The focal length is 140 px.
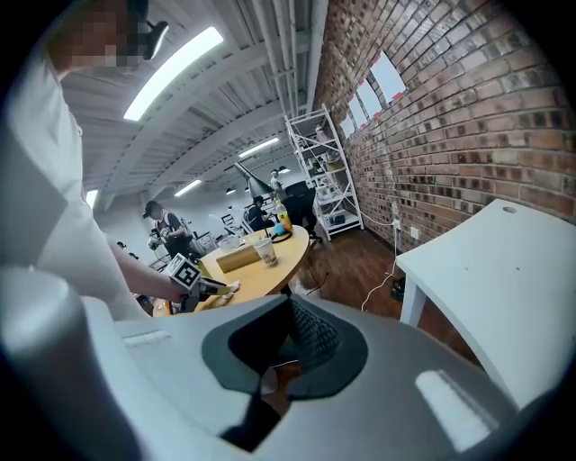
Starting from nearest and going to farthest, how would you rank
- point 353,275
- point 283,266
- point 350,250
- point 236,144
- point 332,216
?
point 283,266 < point 353,275 < point 350,250 < point 332,216 < point 236,144

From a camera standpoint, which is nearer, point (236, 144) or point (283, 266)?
point (283, 266)

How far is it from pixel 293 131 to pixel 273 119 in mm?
1511

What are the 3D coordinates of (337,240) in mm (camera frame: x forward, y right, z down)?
(1947, 727, 180)

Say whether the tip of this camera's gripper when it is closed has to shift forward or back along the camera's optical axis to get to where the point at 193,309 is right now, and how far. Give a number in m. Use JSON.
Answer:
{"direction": "forward", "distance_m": 0.209}

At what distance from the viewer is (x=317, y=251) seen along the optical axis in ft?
6.124

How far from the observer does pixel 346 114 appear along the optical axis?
1177mm

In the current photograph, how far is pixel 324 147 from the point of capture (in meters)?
1.785

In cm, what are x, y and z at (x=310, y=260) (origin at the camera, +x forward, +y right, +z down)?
(172.8, 28.5, 41.7)

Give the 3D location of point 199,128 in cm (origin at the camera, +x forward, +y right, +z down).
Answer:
(241.6, -209.5, -237.2)

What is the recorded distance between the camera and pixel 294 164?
4209 mm

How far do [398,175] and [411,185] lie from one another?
157mm

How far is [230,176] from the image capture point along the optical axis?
14.058 feet

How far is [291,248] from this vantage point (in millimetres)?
594

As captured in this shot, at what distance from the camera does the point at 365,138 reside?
1.069m

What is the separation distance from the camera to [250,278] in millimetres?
482

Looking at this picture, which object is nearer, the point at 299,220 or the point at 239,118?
the point at 299,220

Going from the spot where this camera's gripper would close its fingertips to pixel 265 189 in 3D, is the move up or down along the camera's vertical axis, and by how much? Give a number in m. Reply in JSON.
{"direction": "up", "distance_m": 0.265}

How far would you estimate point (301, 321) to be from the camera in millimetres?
85

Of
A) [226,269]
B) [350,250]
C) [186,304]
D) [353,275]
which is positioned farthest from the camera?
[350,250]

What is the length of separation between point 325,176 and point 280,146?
9.839 ft

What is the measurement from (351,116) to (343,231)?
1.604 meters

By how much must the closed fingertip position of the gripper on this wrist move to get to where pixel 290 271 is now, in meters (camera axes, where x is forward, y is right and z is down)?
(0.332, 0.014, 0.089)

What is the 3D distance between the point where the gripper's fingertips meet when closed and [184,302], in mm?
379

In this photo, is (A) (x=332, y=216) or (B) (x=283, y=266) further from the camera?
(A) (x=332, y=216)

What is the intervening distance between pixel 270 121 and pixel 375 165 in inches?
117.08

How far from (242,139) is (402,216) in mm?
4329
